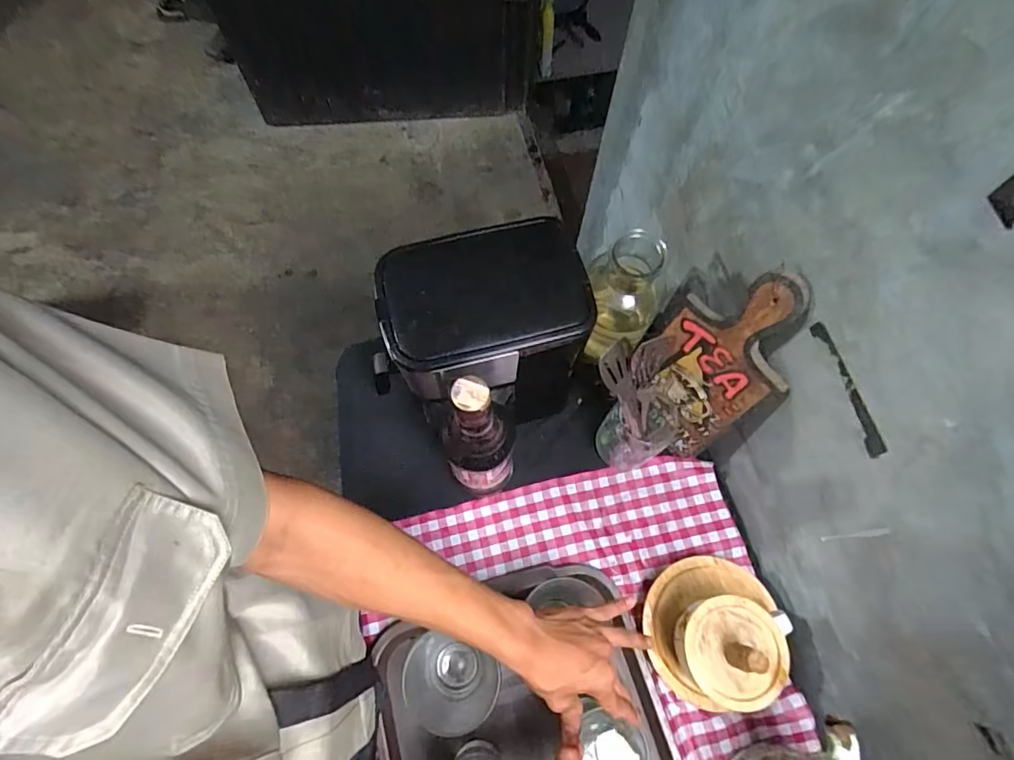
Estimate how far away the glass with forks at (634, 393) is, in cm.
60.6
